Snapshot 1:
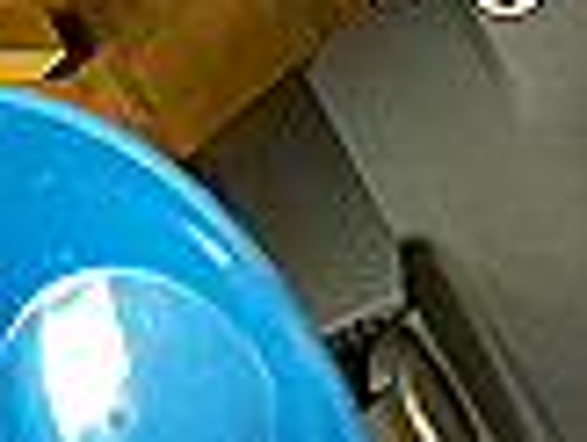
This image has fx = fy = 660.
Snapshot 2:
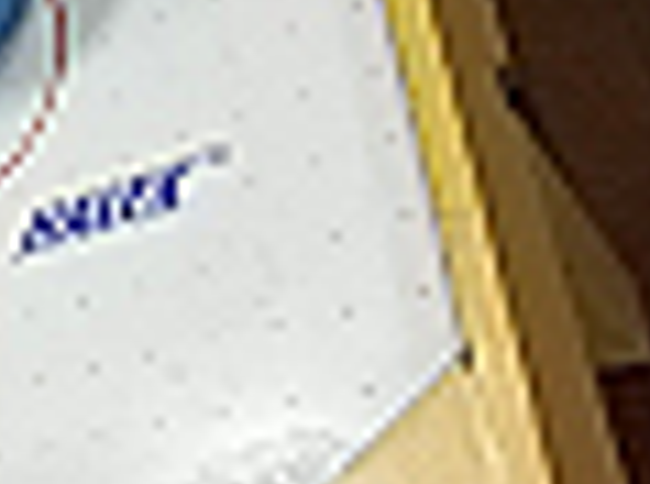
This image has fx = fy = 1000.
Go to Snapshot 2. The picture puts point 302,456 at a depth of 12.4 inches.
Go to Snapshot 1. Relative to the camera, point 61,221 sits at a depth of 5.9 inches.
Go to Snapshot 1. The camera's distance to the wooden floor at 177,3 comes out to 36.9 inches.
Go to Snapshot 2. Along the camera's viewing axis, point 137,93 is 14.1 inches out.
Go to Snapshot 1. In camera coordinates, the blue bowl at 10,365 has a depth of 6.9 inches.
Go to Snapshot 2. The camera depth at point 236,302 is 13.0 inches.
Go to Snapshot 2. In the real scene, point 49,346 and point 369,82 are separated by 5.8 inches, point to point.
